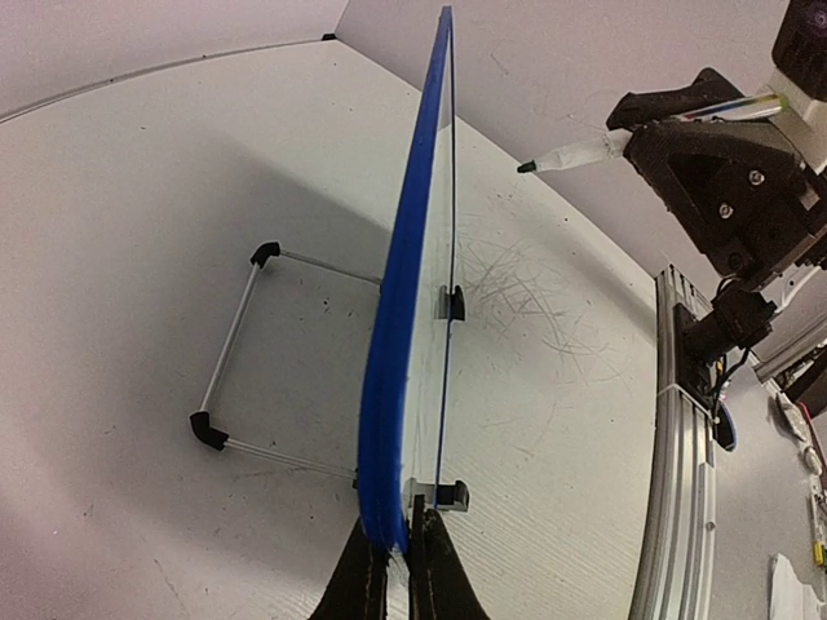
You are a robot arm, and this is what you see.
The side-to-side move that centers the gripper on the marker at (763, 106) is 149 mm right.
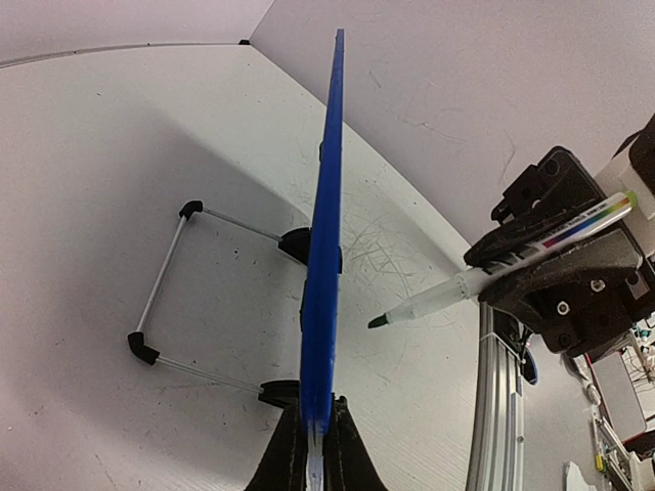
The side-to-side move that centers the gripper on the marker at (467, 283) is 51 mm right.
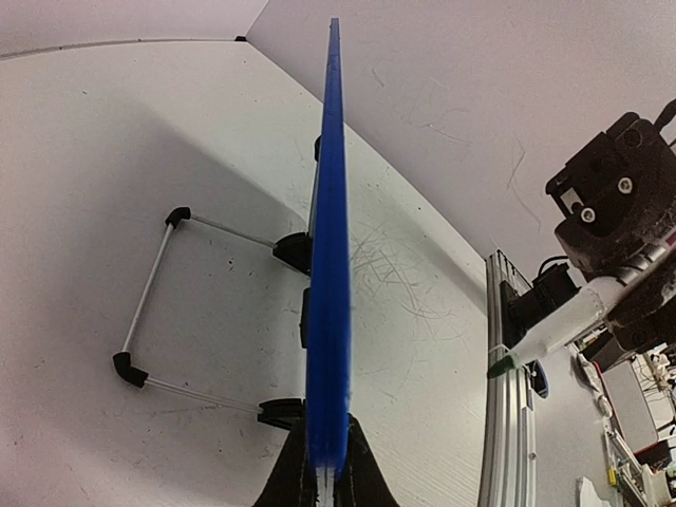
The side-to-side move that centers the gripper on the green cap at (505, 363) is 40 mm right.
